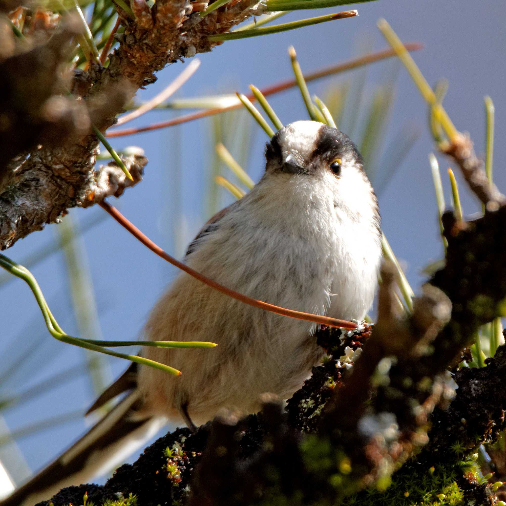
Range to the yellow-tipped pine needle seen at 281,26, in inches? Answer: 5.8 in
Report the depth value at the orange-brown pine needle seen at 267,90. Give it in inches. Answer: 7.6 in
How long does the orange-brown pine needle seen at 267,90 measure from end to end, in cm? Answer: 7.3 cm
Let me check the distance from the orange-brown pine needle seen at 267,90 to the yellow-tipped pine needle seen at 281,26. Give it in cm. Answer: 4.6 cm
